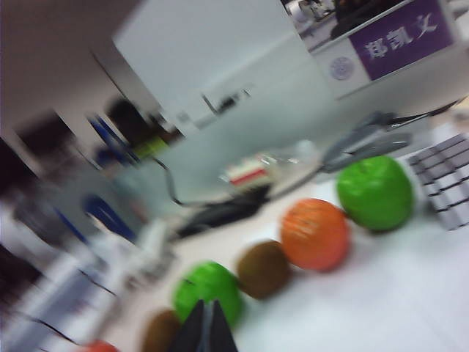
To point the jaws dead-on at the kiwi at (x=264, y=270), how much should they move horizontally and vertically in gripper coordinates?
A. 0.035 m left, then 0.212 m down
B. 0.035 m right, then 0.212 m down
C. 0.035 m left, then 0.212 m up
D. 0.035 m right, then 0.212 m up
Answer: B
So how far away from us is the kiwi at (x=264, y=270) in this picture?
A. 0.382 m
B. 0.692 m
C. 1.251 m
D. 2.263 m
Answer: A
